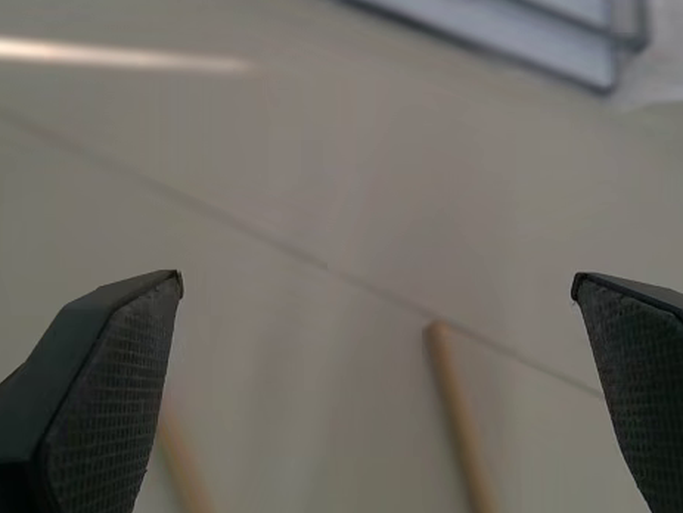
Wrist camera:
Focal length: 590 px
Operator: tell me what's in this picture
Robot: a blurry close-up of a pale surface with two tan rods at the bottom, dark gripper fingers on either side, and part of a grey-framed object at the top right.
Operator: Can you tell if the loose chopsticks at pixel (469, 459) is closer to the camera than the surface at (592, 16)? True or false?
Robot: true
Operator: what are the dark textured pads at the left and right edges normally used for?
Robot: gripping and holding things
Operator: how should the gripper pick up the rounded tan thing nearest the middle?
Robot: close gently across its narrow sides
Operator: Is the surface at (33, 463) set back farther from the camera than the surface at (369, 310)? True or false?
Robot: false
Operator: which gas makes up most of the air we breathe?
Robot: nitrogen
